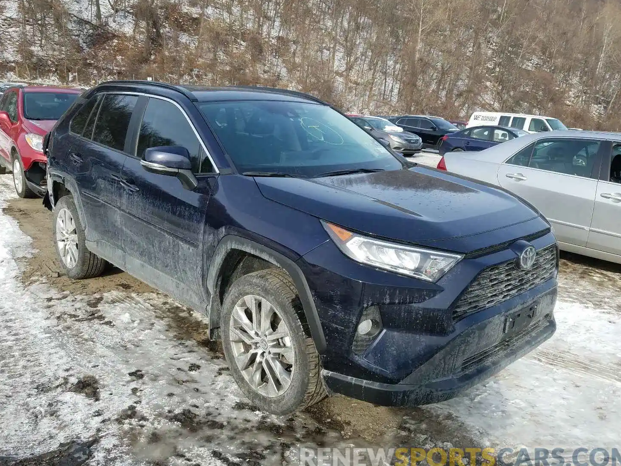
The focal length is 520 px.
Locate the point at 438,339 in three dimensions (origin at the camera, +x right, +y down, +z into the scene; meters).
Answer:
(0.59, 0.49, 2.39)

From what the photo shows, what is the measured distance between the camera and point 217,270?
9.89 ft

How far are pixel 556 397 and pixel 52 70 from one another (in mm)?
43660

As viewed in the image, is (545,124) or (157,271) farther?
(545,124)

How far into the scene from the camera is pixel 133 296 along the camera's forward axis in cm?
447

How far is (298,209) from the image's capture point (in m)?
2.63

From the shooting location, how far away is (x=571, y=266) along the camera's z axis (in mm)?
5907

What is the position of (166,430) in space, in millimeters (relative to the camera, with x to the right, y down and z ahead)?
(-755, 1034, 2705)

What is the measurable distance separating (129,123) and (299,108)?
1315 mm

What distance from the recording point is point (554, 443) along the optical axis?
2713 millimetres

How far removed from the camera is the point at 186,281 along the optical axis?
334cm

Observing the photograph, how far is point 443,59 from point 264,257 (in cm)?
5029

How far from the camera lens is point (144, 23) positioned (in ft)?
148

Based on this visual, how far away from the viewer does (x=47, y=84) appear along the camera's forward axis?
119ft

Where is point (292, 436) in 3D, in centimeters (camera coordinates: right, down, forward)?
(-10, 107, 271)

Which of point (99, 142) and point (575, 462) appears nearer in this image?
point (575, 462)

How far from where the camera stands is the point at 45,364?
3.30m

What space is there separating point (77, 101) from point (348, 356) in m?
3.95

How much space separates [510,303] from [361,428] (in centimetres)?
104

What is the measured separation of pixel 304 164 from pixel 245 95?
0.94 meters

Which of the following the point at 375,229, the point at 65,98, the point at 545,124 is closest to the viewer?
the point at 375,229

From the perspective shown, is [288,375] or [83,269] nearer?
[288,375]

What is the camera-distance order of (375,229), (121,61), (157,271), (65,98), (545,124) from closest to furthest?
(375,229) → (157,271) → (65,98) → (545,124) → (121,61)
